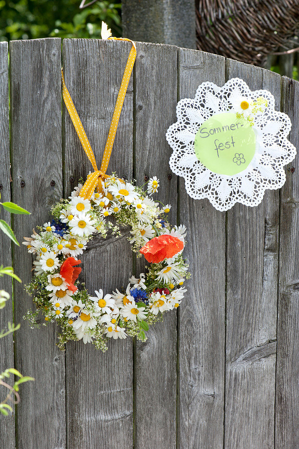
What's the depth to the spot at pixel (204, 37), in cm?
Around 111.7 cm.
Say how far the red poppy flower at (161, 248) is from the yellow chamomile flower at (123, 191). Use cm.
Around 11.2 cm.
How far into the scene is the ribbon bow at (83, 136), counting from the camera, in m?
Around 0.831 m.
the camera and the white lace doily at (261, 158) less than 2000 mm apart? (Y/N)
Y.
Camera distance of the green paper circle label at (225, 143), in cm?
Around 86.7 cm.
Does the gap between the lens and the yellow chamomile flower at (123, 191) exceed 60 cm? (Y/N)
Y.
